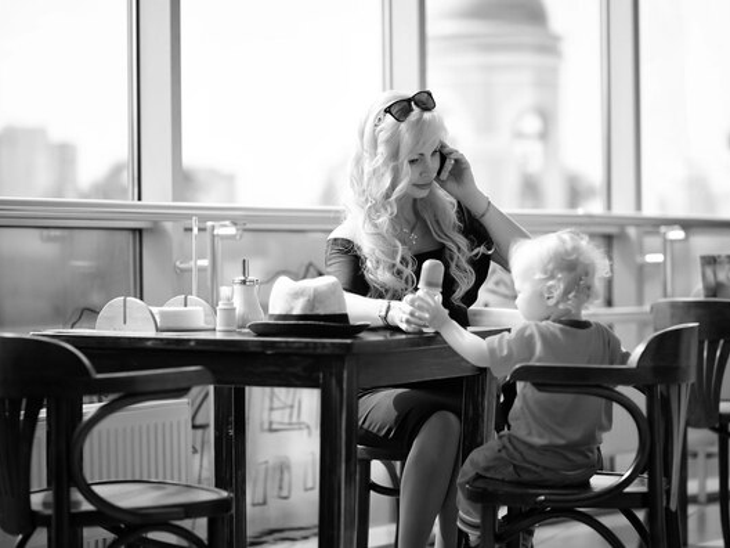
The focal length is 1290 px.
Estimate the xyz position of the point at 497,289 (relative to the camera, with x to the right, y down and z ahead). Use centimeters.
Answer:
(49, 6, 480)

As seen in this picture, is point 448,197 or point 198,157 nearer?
point 448,197

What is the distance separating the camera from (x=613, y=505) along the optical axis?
99.3 inches

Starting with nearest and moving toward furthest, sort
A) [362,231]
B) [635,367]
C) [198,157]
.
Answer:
[635,367] → [362,231] → [198,157]

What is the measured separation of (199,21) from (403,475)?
1.77m

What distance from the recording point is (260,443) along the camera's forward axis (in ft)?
13.4

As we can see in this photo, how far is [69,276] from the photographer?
366 cm

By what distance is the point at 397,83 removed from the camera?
454cm

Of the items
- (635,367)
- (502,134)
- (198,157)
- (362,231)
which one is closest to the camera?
(635,367)

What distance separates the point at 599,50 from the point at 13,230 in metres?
2.81

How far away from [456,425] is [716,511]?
2561 millimetres

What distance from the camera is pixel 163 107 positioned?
382 centimetres

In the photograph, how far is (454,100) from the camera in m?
4.93

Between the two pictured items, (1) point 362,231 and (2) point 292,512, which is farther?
(2) point 292,512

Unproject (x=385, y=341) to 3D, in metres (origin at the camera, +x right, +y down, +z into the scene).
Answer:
(0.04, 0.12, 2.40)

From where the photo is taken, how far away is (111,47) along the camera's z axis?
12.5 feet

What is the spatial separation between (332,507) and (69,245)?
1606 mm

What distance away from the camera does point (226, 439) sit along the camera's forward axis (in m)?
3.12

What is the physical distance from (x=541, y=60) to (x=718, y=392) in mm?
1792

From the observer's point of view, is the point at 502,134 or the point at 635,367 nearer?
the point at 635,367

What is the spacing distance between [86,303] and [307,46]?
1.24 metres

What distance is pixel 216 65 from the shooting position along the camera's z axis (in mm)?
4082

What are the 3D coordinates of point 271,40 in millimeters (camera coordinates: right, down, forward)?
(-307, -767, 4254)
